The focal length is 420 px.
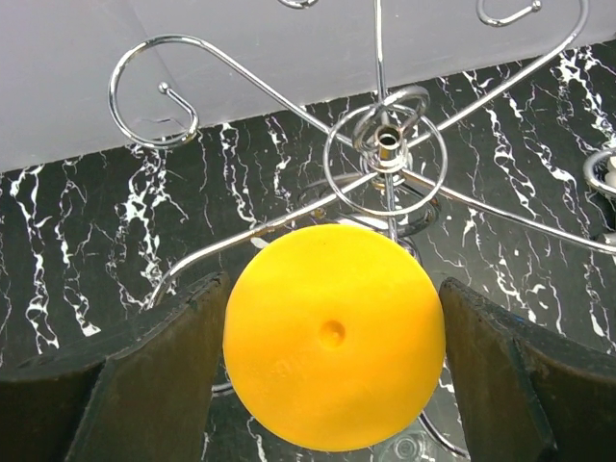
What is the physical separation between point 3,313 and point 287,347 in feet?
1.736

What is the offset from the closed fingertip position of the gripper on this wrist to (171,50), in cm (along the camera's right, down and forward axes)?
(-14.8, -20.4, 28.9)

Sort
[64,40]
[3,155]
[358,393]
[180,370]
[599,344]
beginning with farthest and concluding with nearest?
[3,155] > [599,344] > [64,40] > [358,393] > [180,370]

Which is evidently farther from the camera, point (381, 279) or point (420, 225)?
point (420, 225)

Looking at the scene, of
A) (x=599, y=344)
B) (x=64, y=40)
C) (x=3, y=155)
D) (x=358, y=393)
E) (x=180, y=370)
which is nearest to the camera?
(x=180, y=370)

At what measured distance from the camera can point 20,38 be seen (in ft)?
1.288

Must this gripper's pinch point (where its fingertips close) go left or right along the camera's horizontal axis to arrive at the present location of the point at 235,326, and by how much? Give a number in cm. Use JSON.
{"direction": "left", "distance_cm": 3.4}

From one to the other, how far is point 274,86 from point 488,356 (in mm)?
478

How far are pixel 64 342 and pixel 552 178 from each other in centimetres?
62.9

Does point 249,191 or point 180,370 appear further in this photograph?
point 249,191

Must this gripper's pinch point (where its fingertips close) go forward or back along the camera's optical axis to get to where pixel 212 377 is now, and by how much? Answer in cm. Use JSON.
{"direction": "back", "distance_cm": 2.1}

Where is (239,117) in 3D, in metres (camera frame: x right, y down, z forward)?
(-0.090, -0.150, 0.562)

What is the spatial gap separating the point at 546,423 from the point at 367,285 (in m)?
0.075

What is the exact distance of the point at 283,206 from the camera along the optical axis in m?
0.527

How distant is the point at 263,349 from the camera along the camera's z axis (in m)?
0.140

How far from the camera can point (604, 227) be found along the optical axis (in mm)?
482

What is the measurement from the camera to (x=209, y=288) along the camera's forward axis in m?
0.129

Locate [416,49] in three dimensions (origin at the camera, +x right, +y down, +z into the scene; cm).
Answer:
(13.4, -22.4, 50.5)

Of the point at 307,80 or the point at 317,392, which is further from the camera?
the point at 307,80

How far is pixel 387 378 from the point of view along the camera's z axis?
13.4 centimetres

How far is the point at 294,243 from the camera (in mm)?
144

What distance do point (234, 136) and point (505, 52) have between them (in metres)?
0.381

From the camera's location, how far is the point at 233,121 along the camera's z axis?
0.565 meters

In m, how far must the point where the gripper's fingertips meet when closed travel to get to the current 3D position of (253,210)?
0.391

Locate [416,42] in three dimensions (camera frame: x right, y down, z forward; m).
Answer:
(0.131, -0.227, 0.493)

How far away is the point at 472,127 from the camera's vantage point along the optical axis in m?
0.533

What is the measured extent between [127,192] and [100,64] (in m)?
0.166
